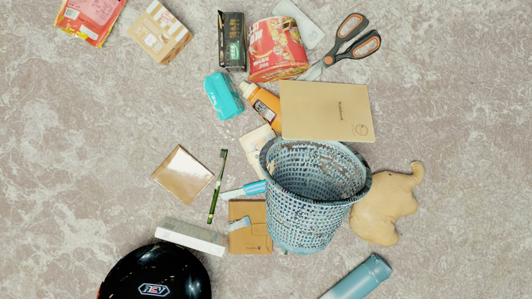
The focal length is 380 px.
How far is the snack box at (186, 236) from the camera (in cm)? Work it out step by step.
Opposite edges: (158, 225), (225, 247)
Actual size: about 16.3 cm
Size in the image = sqrt((225 - 158)^2 + (247 - 225)^2) = 71 px
Depth = focal length * actual size / size in the image = 380 * 16.3 / 71 = 87.2 cm
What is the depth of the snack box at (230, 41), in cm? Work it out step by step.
Opposite edges: (231, 12), (232, 72)
Actual size: about 12.8 cm
Size in the image = sqrt((232 - 231)^2 + (72 - 12)^2) = 60 px
Depth = focal length * actual size / size in the image = 380 * 12.8 / 60 = 81.1 cm
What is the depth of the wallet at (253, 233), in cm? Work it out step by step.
Opposite edges: (250, 199), (250, 254)
Actual size: about 13.0 cm
Size in the image = 254 - 199 = 55 px
Depth = focal length * actual size / size in the image = 380 * 13.0 / 55 = 89.8 cm
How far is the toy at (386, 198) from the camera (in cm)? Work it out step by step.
Opposite edges: (416, 160), (366, 242)
Actual size: about 22.3 cm
Size in the image = sqrt((416 - 366)^2 + (242 - 160)^2) = 96 px
Depth = focal length * actual size / size in the image = 380 * 22.3 / 96 = 88.3 cm
